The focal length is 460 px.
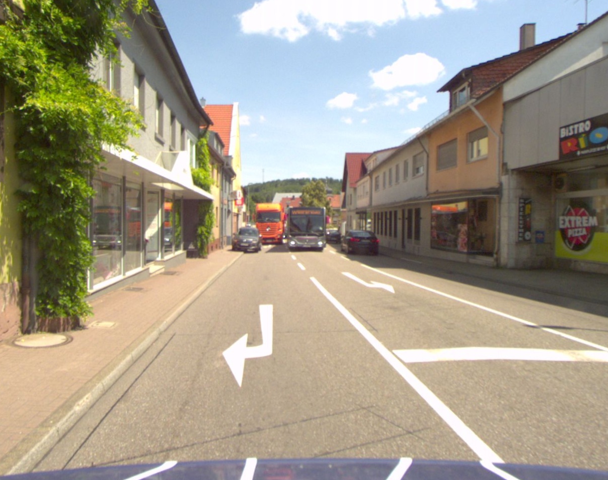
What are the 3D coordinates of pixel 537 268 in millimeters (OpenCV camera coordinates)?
(8170, 1014, 17494)

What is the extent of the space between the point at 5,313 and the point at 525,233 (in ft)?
54.6

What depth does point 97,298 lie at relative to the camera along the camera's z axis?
8625 millimetres

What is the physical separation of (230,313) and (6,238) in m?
4.58

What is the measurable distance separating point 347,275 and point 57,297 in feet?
37.2

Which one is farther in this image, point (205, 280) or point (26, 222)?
point (205, 280)

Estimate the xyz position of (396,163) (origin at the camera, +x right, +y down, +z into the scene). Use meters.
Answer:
(6.42, -5.64, 34.39)

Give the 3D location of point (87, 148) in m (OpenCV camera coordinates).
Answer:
(-2.86, -1.18, 5.63)

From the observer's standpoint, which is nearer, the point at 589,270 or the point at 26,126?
the point at 26,126

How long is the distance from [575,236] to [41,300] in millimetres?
16325

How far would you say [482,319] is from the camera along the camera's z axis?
878 cm

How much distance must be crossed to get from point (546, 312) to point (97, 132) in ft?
30.4

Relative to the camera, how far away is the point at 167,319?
7.99 meters

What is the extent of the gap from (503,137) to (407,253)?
1303 cm

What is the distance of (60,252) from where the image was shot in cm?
572

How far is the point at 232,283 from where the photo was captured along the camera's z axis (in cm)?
1413

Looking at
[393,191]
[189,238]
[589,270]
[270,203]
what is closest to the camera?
[589,270]

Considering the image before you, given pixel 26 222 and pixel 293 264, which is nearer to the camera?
pixel 26 222

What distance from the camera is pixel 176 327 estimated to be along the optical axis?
7.83 meters

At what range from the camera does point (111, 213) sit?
10025mm

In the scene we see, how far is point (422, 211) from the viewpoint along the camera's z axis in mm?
26746

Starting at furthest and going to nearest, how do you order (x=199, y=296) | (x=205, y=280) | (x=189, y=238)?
(x=189, y=238), (x=205, y=280), (x=199, y=296)

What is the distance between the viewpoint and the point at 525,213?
17.3 metres
